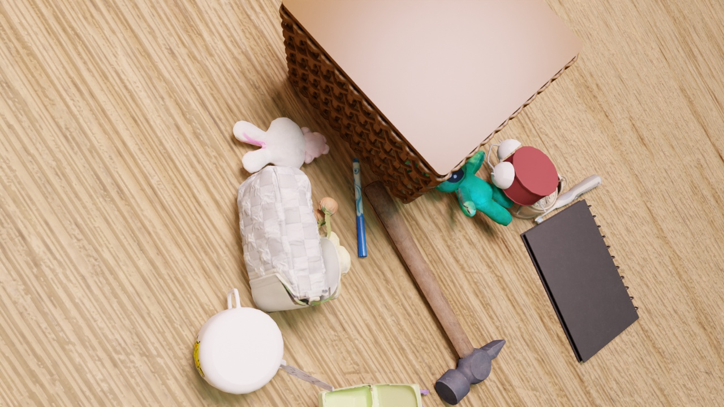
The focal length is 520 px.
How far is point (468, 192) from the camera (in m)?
0.75
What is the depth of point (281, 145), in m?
0.67
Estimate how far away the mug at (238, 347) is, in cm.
59.3
